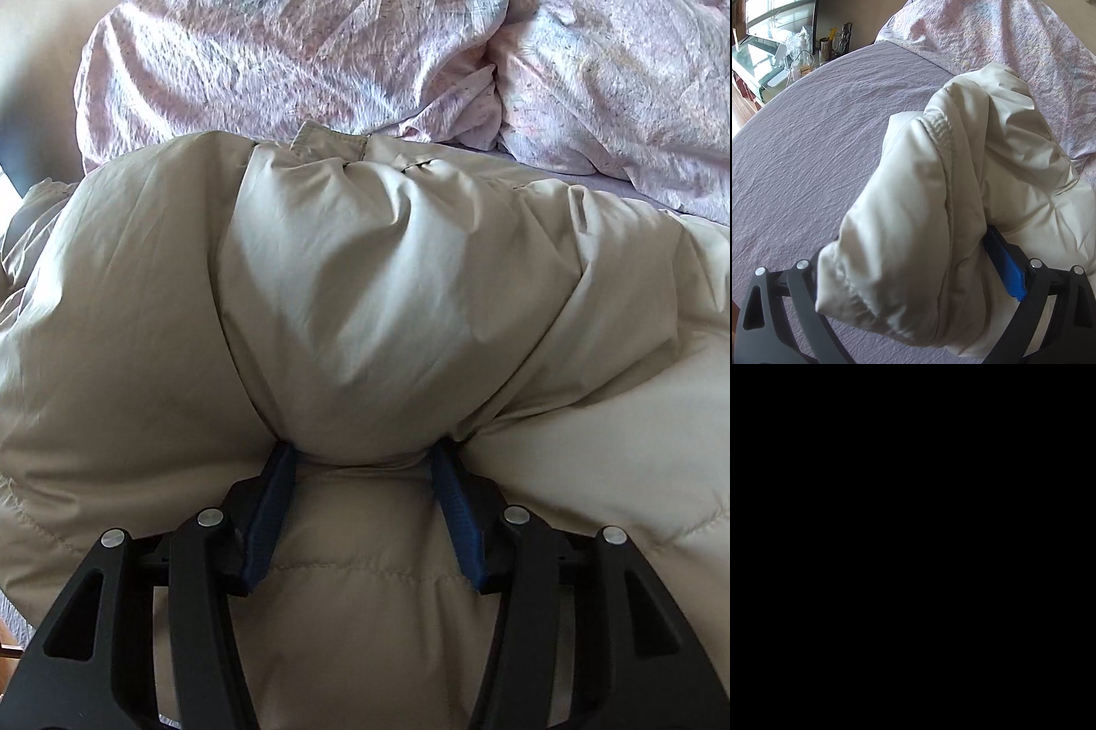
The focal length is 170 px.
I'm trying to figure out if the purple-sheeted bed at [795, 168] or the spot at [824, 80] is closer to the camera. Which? It's the purple-sheeted bed at [795, 168].
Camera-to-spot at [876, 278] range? Estimated at 2.2 inches.
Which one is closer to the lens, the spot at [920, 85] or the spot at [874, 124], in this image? The nearer one is the spot at [874, 124].
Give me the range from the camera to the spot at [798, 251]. 4.5 inches from the camera.
